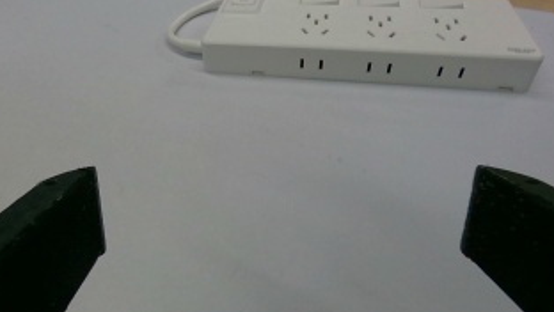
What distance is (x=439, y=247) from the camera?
176 millimetres

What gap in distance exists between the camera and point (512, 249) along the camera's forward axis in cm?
8.5

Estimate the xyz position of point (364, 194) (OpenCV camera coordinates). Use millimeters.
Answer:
(43, 19, 197)

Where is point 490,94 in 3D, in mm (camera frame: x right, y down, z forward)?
(135, -39, 254)

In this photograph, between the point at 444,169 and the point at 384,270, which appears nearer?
the point at 384,270

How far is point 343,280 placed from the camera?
0.538 ft

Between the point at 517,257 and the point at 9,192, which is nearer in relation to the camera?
the point at 517,257

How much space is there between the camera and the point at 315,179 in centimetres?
20.3

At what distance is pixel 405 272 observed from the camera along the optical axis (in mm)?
167

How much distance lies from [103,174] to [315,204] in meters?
0.12

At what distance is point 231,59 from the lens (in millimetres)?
266

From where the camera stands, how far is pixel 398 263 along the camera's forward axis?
0.558 ft

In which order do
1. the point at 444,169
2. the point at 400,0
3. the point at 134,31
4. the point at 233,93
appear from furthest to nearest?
the point at 134,31 → the point at 400,0 → the point at 233,93 → the point at 444,169

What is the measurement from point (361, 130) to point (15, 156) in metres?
0.20

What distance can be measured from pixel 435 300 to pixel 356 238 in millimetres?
40

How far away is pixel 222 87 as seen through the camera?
262 mm

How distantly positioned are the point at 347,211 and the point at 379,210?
1.5cm

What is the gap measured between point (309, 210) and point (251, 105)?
0.09 meters

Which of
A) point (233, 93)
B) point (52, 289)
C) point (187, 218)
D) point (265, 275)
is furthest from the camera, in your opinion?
point (233, 93)

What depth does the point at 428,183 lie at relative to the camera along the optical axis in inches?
7.94

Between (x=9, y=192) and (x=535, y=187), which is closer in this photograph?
(x=535, y=187)

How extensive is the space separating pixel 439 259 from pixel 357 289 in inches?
1.55

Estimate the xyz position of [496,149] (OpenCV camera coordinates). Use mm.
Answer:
(118, -3, 218)
